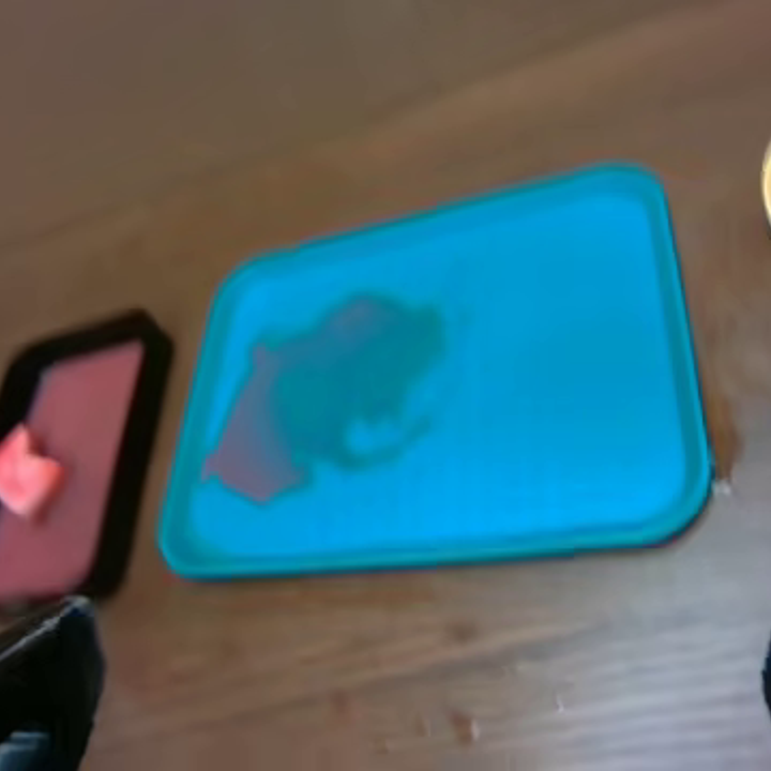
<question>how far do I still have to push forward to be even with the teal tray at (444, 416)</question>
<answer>38.0 cm</answer>
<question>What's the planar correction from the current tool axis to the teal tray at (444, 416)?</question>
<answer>0.7 cm right, 16.2 cm down</answer>
